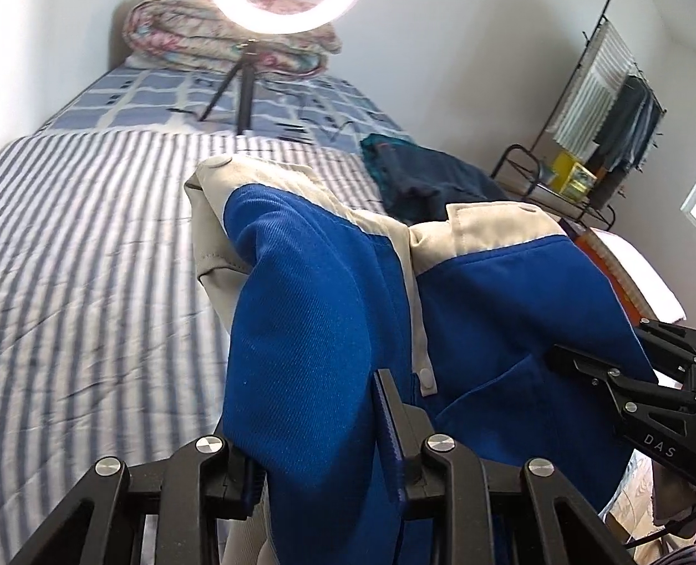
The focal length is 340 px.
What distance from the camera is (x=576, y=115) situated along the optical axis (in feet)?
5.376

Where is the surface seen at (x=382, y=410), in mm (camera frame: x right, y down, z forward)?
(10, 36, 92)

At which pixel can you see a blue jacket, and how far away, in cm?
(310, 296), 9.4 cm

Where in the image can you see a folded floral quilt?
(171, 31)

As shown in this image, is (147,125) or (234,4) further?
(147,125)

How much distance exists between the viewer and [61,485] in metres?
0.147

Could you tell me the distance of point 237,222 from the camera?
0.117 meters

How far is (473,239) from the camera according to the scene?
229 millimetres

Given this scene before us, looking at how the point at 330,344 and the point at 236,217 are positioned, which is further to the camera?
the point at 236,217

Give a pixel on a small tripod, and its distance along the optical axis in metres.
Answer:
[243, 91], 0.549 metres

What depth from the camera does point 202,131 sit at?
58.1cm

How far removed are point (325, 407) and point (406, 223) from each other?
0.514m

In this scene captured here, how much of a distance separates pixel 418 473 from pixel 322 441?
27 mm

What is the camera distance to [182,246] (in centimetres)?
35.0

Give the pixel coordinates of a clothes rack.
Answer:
(593, 103)

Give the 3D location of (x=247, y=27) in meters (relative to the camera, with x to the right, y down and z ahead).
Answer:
(-0.166, -0.452, 0.461)

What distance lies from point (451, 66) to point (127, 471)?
215.6cm

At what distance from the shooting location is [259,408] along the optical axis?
0.257 ft

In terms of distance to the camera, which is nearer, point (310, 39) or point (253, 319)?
point (253, 319)

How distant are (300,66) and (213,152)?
775 mm

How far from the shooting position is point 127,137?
1.530 ft

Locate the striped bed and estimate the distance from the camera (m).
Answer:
[43, 286], 0.240 m
